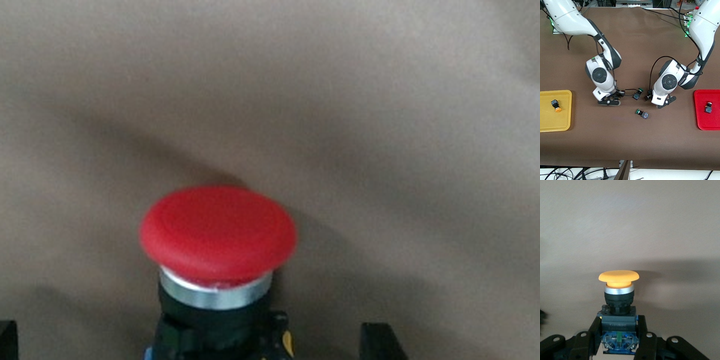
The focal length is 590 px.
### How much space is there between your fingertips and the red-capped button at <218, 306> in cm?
3.1 centimeters

